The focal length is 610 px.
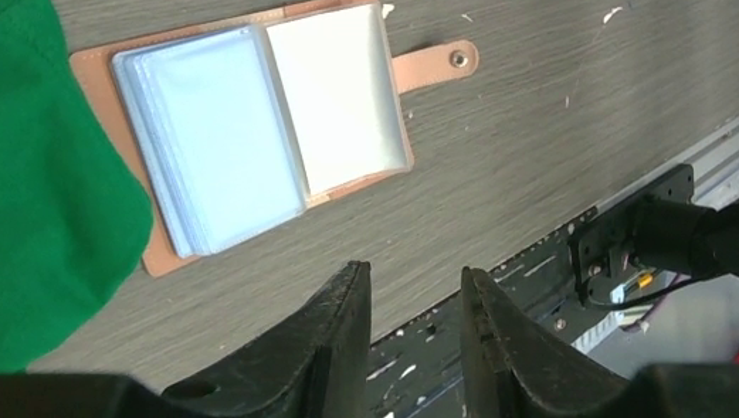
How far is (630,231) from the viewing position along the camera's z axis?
0.53m

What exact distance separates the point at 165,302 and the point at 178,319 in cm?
1.1

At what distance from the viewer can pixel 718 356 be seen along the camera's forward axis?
0.73m

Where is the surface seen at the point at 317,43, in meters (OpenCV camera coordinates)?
(-0.026, -0.084, 0.312)

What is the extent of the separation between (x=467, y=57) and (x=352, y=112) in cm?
9.1

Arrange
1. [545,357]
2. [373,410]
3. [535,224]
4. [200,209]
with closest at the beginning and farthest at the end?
[545,357], [200,209], [373,410], [535,224]

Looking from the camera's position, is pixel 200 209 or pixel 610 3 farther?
pixel 610 3

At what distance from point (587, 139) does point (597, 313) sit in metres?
0.16

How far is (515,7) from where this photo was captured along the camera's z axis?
41.3 centimetres

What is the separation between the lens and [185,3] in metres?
0.28

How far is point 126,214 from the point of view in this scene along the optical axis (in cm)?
25.8

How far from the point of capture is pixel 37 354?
0.798 feet

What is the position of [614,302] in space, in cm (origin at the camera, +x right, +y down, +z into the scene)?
(20.6, 7.8, 49.7)

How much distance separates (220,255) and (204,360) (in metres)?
0.05

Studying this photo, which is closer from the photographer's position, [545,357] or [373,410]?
[545,357]

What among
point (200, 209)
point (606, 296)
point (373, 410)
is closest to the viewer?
point (200, 209)

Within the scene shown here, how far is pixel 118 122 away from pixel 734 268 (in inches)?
16.90

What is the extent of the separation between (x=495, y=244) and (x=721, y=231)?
180 millimetres

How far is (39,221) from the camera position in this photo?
24.2 centimetres

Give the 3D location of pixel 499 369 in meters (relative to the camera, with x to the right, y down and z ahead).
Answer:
(0.018, 0.021, 0.081)

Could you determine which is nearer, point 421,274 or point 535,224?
point 421,274

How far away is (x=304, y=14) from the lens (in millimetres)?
309

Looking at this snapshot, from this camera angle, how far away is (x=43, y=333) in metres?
0.24
